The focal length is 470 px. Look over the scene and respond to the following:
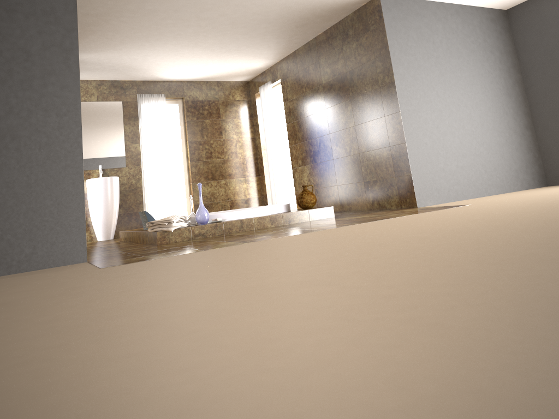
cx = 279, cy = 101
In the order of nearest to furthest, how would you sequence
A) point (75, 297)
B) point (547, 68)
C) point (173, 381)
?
point (173, 381) → point (75, 297) → point (547, 68)

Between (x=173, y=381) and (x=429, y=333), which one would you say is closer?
(x=173, y=381)

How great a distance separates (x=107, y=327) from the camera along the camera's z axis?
129cm

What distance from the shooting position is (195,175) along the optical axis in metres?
7.98

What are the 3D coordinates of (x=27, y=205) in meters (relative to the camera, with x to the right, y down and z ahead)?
(-1.83, 0.76, 3.43)

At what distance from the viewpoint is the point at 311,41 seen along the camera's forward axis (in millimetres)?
6949

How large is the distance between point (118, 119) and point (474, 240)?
257 inches

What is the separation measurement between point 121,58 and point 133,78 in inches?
44.1

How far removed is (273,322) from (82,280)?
1706mm

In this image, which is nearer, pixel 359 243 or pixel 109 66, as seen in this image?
pixel 359 243

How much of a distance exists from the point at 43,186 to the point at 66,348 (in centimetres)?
268

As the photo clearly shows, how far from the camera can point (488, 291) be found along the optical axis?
1.17 metres

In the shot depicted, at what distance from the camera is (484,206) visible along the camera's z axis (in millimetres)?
4057

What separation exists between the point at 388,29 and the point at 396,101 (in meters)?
0.87

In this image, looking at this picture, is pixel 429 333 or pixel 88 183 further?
pixel 88 183

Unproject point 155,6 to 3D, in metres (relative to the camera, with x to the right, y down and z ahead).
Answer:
(-1.36, -1.04, 5.18)

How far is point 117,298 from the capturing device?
1.74 meters

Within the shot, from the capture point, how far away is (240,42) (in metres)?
6.67

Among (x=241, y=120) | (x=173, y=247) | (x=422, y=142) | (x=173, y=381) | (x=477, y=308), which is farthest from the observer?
(x=241, y=120)

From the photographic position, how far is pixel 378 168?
223 inches

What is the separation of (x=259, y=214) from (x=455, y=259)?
11.7ft

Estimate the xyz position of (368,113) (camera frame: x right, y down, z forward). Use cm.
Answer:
(110, 15, 582)

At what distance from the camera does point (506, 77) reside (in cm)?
637
